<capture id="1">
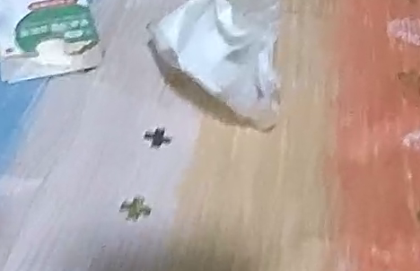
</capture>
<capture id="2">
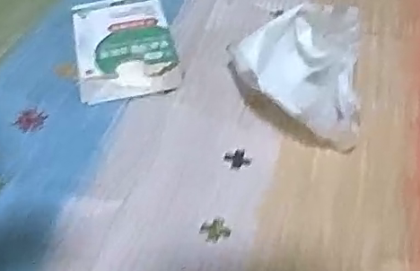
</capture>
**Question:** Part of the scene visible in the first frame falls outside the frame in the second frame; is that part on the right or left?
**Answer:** Right.

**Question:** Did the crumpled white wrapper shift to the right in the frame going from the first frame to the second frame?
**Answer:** Yes.

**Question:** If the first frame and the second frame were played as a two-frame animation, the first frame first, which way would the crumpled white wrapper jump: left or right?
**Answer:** Right.

